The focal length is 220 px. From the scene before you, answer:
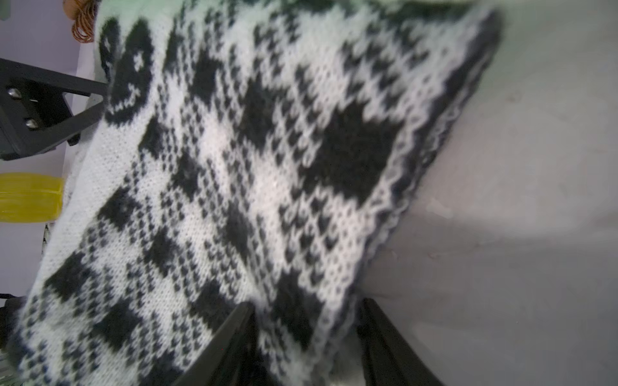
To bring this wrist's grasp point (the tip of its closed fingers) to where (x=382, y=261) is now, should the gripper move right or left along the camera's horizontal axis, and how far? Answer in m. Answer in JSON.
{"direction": "right", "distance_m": 0.034}

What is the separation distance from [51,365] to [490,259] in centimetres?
24.0

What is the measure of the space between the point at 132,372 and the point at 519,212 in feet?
0.662

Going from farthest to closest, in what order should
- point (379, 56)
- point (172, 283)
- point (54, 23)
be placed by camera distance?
point (54, 23), point (172, 283), point (379, 56)

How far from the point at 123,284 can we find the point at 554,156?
217 millimetres

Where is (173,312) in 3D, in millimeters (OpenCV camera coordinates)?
(-75, 65, 123)

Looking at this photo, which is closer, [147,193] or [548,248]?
[548,248]

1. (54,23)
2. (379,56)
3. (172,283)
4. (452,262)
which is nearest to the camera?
(379,56)

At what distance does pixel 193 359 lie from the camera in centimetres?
11.3

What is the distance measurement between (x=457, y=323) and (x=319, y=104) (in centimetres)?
9.0

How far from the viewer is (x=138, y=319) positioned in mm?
130

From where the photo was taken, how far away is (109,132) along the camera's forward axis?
144 millimetres

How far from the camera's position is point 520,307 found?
0.237 feet

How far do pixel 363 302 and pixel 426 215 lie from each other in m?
0.044

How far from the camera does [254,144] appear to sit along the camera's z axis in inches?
3.53

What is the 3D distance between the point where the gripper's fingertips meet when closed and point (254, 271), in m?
0.029

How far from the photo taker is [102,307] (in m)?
0.136

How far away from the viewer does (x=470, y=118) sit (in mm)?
82

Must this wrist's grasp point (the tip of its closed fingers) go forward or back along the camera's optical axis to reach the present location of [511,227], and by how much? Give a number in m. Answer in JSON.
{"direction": "back", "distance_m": 0.020}

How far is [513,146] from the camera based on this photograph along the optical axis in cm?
7.6

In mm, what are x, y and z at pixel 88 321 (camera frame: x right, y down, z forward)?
(-136, 77, 136)

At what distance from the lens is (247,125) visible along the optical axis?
91 mm

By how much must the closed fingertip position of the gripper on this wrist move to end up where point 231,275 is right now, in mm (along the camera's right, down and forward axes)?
(-38, -11, 13)

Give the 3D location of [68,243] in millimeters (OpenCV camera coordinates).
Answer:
(-160, 33, 146)

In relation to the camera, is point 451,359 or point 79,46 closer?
point 451,359

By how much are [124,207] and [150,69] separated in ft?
0.267

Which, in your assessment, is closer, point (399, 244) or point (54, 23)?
point (399, 244)
